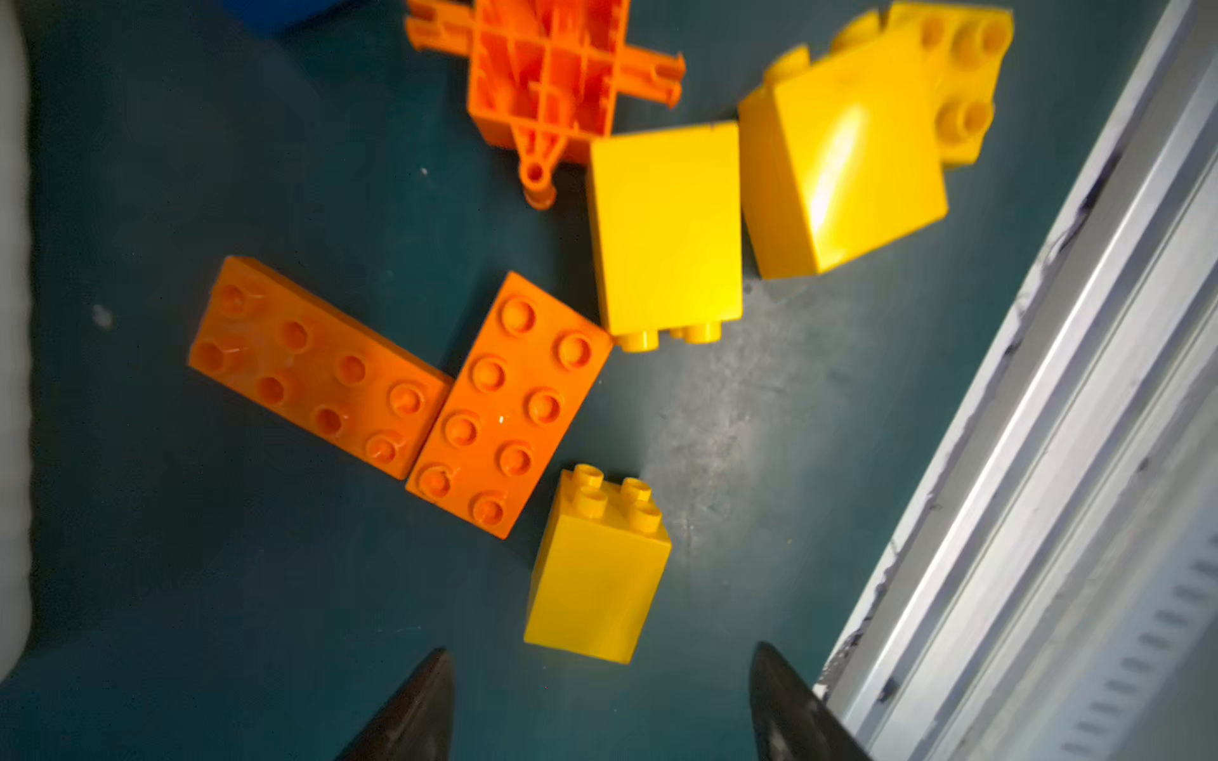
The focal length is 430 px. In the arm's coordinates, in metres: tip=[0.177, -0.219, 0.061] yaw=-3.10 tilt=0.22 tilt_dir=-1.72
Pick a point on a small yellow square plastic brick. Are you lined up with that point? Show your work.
Small yellow square plastic brick: pixel (606, 545)
Going straight down, the gripper lands at: (592, 580)
Gap right in the image ≈ 0.004 m
Gap up in the image ≈ 0.010 m
Image right, in the arm's axes = (cos(yaw), sin(yaw)) = (cos(-3.10), sin(-3.10)) = (-0.999, -0.042)
Image up, in the arm's axes = (-sin(yaw), cos(yaw)) = (0.042, -0.999)
Move = gap right × image right + gap up × image up = 0.004 × (-0.999, -0.042) + 0.010 × (0.042, -0.999) = (-0.004, -0.010) m
New position = tip + move = (0.177, -0.219) + (-0.004, -0.010) = (0.173, -0.229) m
Distance to move = √((-0.004)² + (-0.010)²) = 0.011 m
Lined up (within 0.02 m)? 0.011 < 0.02, so yes
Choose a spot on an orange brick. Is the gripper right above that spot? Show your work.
Orange brick: pixel (281, 347)
Going straight down, the gripper lands at: (592, 580)
Gap right in the image ≈ -0.082 m
Gap up in the image ≈ 0.060 m
Image right, in the arm's axes = (cos(yaw), sin(yaw)) = (cos(-3.10), sin(-3.10)) = (-0.999, -0.042)
Image up, in the arm's axes = (-sin(yaw), cos(yaw)) = (0.042, -0.999)
Move = gap right × image right + gap up × image up = -0.082 × (-0.999, -0.042) + 0.060 × (0.042, -0.999) = (0.084, -0.056) m
New position = tip + move = (0.177, -0.219) + (0.084, -0.056) = (0.261, -0.275) m
Distance to move = √(0.084² + (-0.056)²) = 0.101 m
Lined up (within 0.02 m)? 0.101 ≥ 0.02, so no
